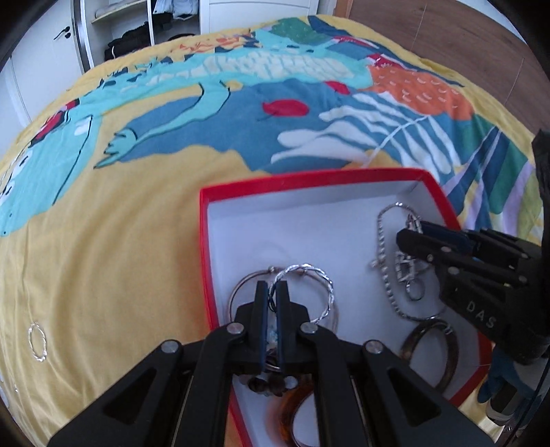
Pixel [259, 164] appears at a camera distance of 181 millimeters.
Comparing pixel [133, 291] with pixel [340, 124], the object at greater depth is pixel [340, 124].
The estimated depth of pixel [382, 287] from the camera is 141 millimeters.
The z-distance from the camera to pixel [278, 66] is 324 millimeters.
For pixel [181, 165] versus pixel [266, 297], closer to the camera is pixel [266, 297].
